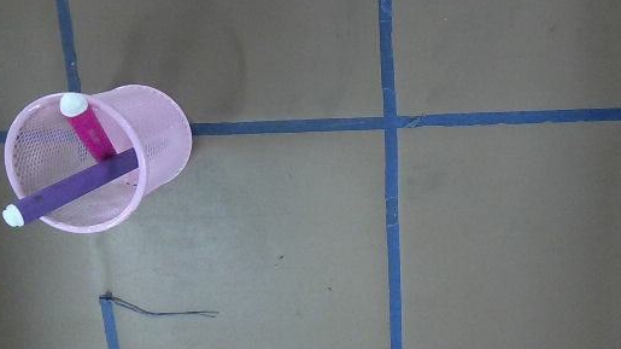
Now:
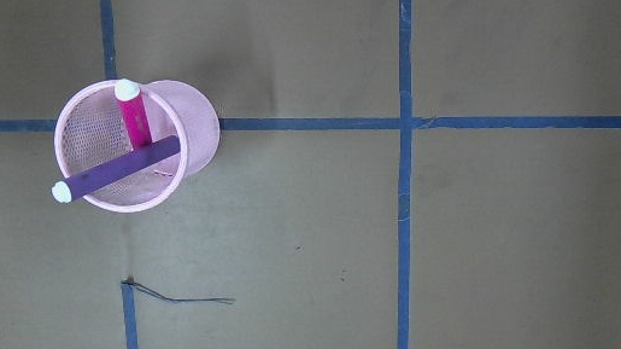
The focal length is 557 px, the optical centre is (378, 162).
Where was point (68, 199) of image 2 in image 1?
[20, 223]
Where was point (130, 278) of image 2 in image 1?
[109, 292]
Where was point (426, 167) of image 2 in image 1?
[414, 168]
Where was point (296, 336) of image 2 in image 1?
[283, 348]
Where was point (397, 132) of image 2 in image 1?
[381, 132]
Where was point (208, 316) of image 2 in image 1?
[191, 330]
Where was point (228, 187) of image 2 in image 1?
[204, 196]
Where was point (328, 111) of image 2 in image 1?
[306, 112]
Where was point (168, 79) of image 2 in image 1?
[133, 83]
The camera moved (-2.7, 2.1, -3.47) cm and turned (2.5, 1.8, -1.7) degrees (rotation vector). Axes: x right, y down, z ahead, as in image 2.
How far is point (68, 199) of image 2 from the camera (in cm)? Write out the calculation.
Same point in image 1: (20, 223)
Lens distortion: small
Corrected for the turn = (20, 223) rotated by (-2.5, -1.8, 1.7) degrees = (-9, 238)
Shift in x = -9 − 68 = -77 px
Pixels from centre = -9 − 378 = -387 px
Depth = (focal length × move right − pixels from centre × move ahead) ÷ shift = (557 × (-2.7) − (-387) × (-3.47)) ÷ (-77) = (-1503.9 − 1342.89) ÷ (-77) = -2846.79 ÷ (-77) = 37.0 cm
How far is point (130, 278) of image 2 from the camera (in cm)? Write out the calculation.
Same point in image 1: (109, 292)
Lens distortion: small
Corrected for the turn = (109, 292) rotated by (-2.5, -1.8, 1.7) degrees = (80, 312)
Shift in x = 80 − 130 = -50 px
Pixels from centre = 80 − 378 = -298 px
Depth = (focal length × move right − pixels from centre × move ahead) ÷ shift = (557 × (-2.7) − (-298) × (-3.47)) ÷ (-50) = (-1503.9 − 1034.06) ÷ (-50) = -2537.96 ÷ (-50) = 50.8 cm
